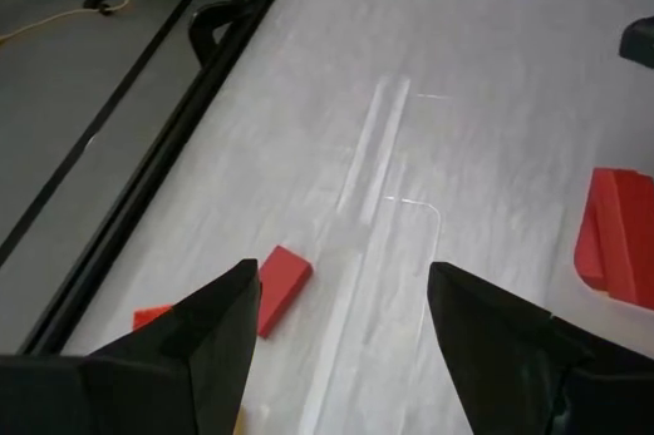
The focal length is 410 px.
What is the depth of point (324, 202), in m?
0.329
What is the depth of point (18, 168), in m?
1.945
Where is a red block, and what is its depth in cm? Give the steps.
Position in the image: (635, 255)
Edge pixels: (618, 169), (646, 306)
Size in the image = √((646 − 618)² + (306 − 169)²) = 140 px
True size ≈ 7.1 cm
Distance from the camera = focal length × true size ÷ size in the image = 410 × 7.1 ÷ 140 = 20.8 cm
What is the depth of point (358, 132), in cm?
36.0
